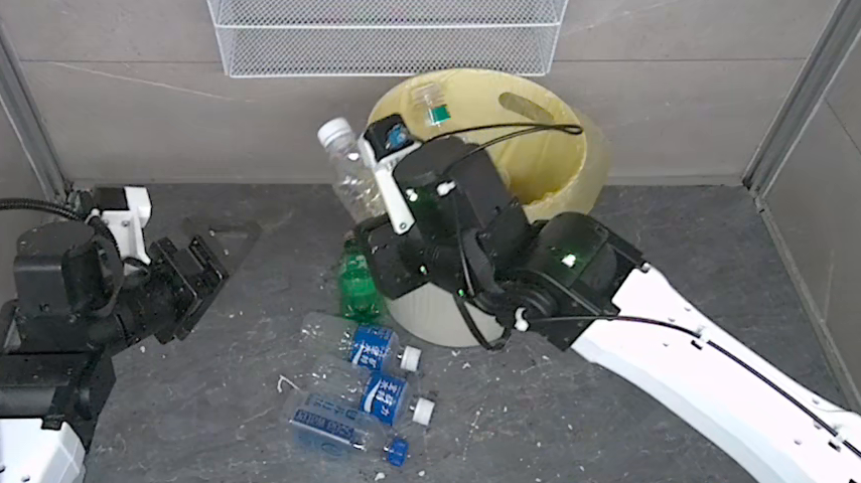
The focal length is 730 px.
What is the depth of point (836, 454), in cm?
43.9
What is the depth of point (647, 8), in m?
1.022
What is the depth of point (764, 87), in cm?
112.8
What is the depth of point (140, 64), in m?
1.090
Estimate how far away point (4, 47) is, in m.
1.051
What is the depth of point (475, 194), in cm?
49.6
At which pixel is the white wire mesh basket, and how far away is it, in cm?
(255, 12), 90.8 cm
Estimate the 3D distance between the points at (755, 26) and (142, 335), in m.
0.937
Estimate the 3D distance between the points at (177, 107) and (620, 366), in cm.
85.1
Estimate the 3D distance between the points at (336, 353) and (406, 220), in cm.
40.2
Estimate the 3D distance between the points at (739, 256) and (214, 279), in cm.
87.4
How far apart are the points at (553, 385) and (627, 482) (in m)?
0.152
